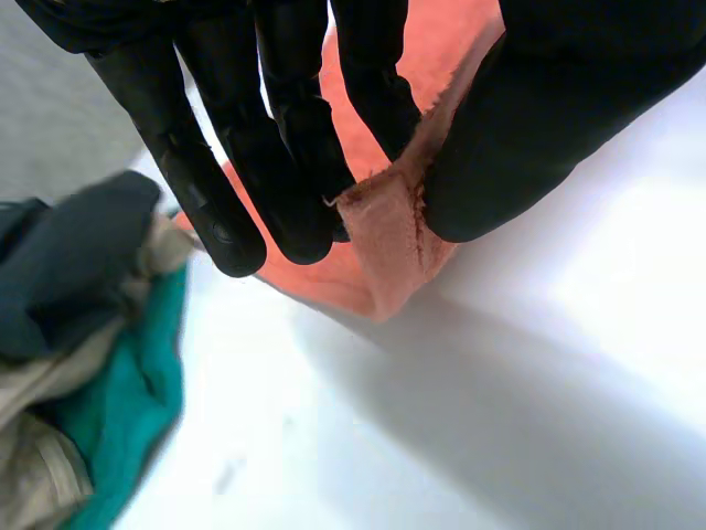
Operator: Tell me: point x=149, y=253 or point x=554, y=360, which is nearer the camera?
A) point x=554, y=360 B) point x=149, y=253
Robot: A
Operator: How far from the camera would you say point x=35, y=59 is?
A) 0.587 m B) 0.294 m
Robot: A
Operator: Point x=557, y=286: more than 0.46 m from the lens or not?
A) No B) Yes
Robot: A
